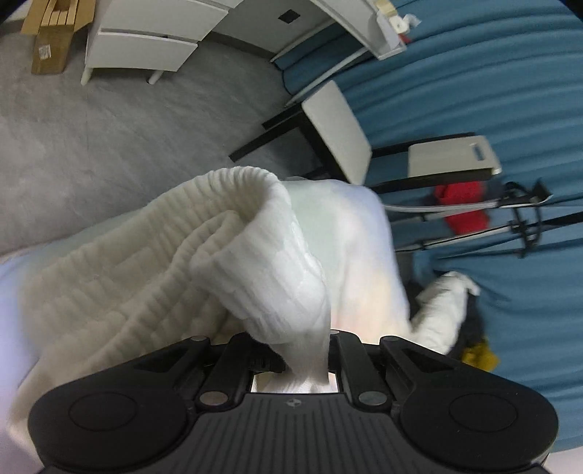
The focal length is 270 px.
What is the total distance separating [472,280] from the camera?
1208mm

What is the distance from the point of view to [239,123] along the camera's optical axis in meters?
1.13

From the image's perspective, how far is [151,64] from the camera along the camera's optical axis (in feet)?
2.22

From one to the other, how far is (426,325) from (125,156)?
4.001ft

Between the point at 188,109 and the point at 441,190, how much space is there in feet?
3.87

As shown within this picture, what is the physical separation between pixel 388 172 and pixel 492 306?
89.7cm

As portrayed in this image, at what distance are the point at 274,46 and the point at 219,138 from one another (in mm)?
867

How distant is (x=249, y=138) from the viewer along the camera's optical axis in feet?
3.83

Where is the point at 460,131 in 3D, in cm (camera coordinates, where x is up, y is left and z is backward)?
(62.1, -83.2, -110.3)

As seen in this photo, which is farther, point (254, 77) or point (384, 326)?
point (254, 77)

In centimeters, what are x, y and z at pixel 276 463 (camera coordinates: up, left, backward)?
(-4.1, 0.4, -4.2)

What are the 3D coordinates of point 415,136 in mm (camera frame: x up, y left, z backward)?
(614, -620, -1239)

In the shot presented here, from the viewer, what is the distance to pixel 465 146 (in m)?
0.91

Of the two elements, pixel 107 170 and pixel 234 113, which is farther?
pixel 234 113

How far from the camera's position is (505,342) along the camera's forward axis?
110.8 centimetres

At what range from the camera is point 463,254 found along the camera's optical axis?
1230 mm

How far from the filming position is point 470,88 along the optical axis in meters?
0.99

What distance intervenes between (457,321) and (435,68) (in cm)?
126.7

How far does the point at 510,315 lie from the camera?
108.6cm

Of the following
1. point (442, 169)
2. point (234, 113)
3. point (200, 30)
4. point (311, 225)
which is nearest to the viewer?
point (311, 225)

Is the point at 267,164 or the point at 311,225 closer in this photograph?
the point at 311,225

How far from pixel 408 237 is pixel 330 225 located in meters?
1.07

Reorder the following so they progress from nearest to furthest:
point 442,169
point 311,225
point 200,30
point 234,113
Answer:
point 311,225 → point 200,30 → point 442,169 → point 234,113
